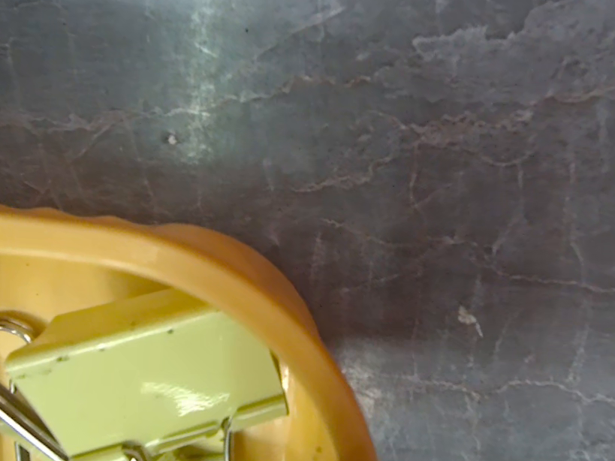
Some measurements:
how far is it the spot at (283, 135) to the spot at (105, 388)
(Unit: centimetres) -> Around 7.3 cm
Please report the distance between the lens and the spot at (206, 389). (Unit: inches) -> Around 4.8 in
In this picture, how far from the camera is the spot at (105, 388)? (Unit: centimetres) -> Around 12.2 cm
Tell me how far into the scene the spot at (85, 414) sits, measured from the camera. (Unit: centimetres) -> Around 12.4 cm
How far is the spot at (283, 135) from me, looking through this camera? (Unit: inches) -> Around 5.5 in
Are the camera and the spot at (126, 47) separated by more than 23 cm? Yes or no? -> No
